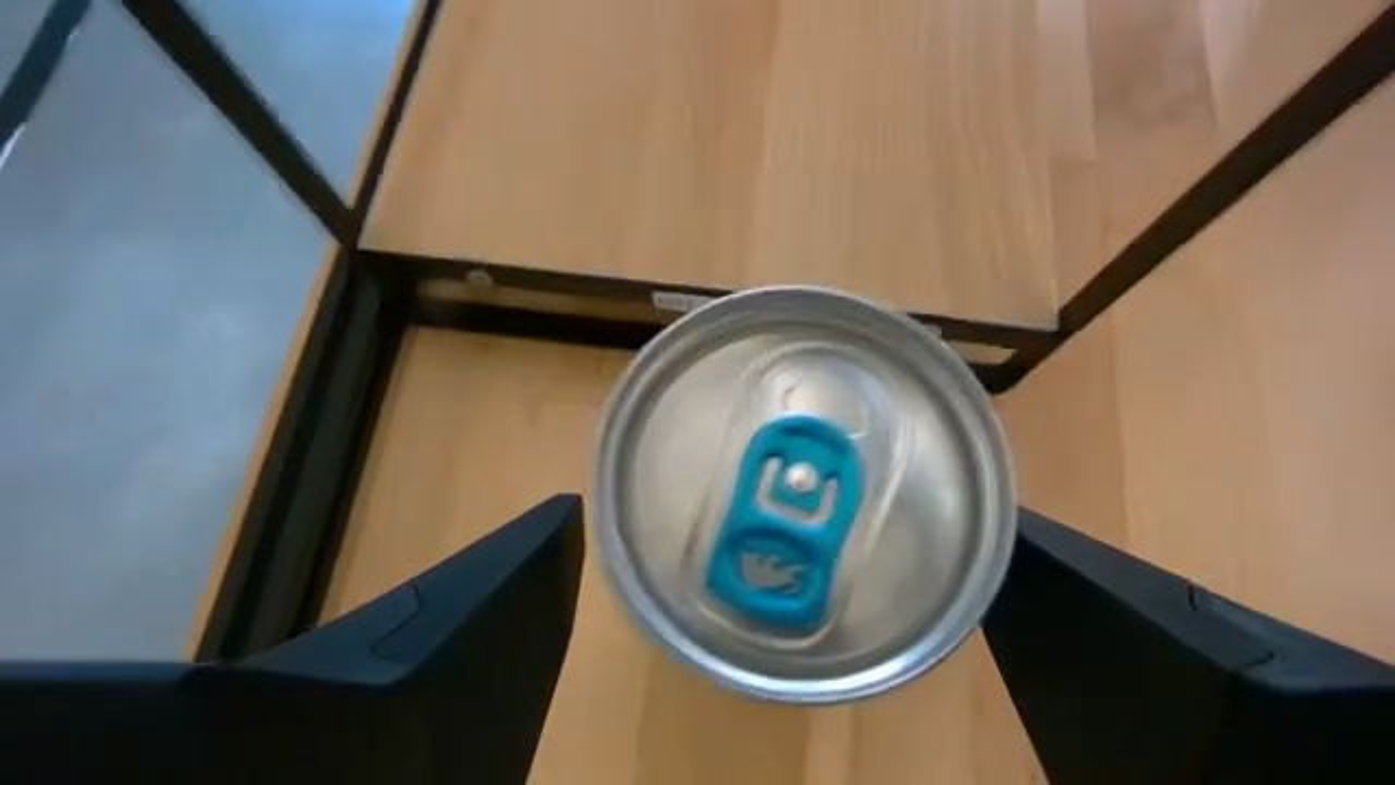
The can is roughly 0.05 m across.
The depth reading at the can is 0.08 m.
